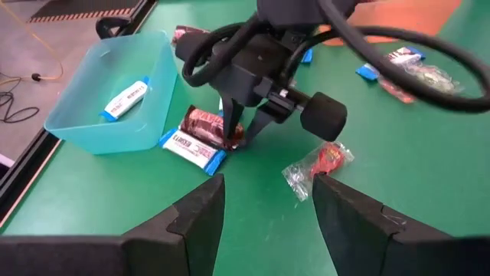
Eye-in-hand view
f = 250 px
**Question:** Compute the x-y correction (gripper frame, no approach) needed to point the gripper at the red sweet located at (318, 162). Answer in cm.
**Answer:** right: 6.7 cm and down: 6.0 cm

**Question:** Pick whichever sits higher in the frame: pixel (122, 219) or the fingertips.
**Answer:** the fingertips

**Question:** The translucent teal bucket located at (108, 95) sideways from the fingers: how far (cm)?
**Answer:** left: 23.9 cm

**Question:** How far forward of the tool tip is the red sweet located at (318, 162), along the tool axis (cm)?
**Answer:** 15.1 cm

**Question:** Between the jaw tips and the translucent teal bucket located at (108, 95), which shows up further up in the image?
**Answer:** the translucent teal bucket located at (108, 95)

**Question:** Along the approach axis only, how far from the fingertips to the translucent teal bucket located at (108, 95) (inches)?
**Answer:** 12.1 in

